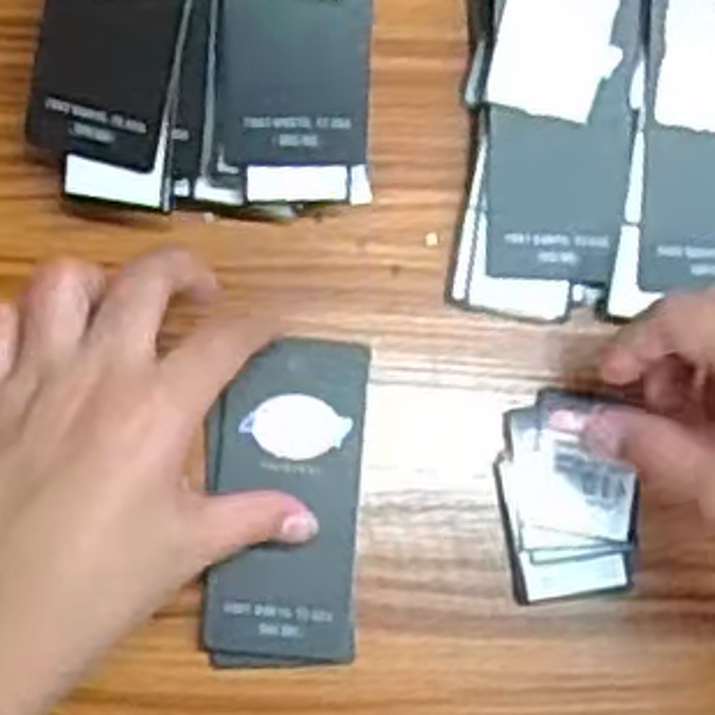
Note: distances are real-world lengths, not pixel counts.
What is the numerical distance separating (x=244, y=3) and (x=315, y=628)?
212 mm

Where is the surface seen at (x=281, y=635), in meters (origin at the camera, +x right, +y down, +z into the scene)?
(-0.026, 0.094, 0.467)

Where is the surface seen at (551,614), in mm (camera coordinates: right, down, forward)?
(68, 90, 485)

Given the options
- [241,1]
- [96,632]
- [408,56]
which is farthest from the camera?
[408,56]

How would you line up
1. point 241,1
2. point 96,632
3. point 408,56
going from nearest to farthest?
point 96,632
point 241,1
point 408,56

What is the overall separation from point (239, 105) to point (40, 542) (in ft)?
0.555

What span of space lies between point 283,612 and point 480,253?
0.469ft

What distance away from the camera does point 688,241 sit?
488mm

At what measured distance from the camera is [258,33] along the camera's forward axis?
454 millimetres

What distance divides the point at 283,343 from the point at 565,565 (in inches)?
4.89

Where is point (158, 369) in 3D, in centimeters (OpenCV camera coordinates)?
(-5.9, 0.3, 40.1)

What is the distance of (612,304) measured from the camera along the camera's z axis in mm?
490

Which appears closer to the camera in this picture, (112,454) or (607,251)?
(112,454)

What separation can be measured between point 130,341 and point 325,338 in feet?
0.319

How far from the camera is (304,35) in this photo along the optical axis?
0.456 metres

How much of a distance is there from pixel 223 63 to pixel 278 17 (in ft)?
0.079

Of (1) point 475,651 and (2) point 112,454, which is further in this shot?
(1) point 475,651

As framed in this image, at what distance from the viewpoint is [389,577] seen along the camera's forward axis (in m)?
0.478

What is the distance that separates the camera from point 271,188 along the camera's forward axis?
46.9 cm

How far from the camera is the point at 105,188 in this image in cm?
46.5

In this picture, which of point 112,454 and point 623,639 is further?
point 623,639

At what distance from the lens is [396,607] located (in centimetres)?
47.7

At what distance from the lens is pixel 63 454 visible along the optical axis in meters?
0.380
